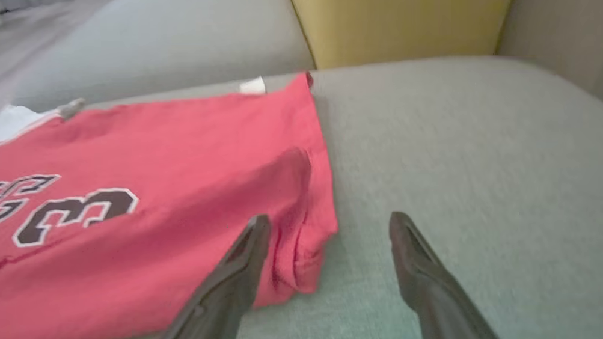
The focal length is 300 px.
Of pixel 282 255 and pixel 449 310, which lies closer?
pixel 449 310

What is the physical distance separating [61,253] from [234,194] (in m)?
0.100

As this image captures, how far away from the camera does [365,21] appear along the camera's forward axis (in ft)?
1.488

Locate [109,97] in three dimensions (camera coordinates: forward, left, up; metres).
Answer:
(0.530, 0.322, 0.119)

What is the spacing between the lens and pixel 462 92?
0.987 feet

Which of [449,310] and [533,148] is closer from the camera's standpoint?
[449,310]

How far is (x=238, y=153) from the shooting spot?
0.785 ft

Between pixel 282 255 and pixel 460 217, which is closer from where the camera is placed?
pixel 282 255

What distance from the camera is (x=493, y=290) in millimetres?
143

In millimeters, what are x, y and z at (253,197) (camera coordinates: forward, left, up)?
(166, 26, -16)

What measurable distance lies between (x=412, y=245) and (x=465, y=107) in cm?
23.7

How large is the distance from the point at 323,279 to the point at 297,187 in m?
0.054

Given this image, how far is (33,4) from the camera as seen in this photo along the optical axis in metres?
3.172

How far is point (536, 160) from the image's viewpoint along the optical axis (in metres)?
0.211

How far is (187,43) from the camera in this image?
1.828ft

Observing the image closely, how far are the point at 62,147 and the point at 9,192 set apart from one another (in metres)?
0.057

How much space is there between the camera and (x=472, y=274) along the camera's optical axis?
0.150 meters

